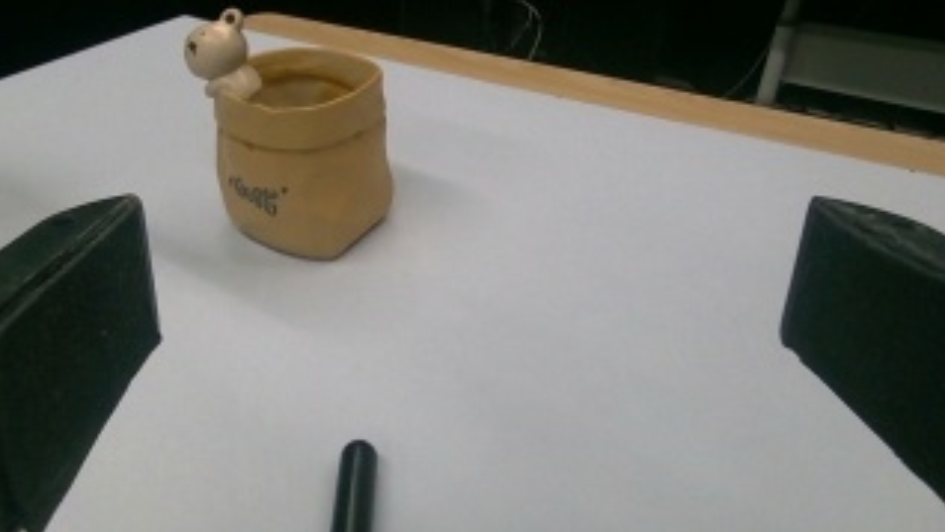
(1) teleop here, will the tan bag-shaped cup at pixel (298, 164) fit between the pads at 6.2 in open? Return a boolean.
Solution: true
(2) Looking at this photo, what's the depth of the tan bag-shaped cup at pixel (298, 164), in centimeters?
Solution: 27.0 cm
